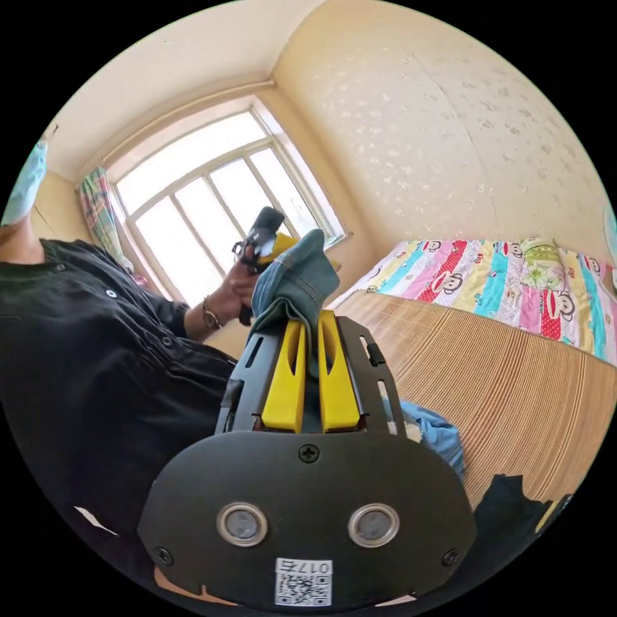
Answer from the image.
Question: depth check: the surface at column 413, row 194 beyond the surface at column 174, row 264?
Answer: no

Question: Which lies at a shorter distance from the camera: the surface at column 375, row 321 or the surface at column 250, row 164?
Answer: surface at column 375, row 321

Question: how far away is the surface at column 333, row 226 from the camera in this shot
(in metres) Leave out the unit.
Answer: 2.15

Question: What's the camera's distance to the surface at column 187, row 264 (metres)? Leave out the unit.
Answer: 1.71

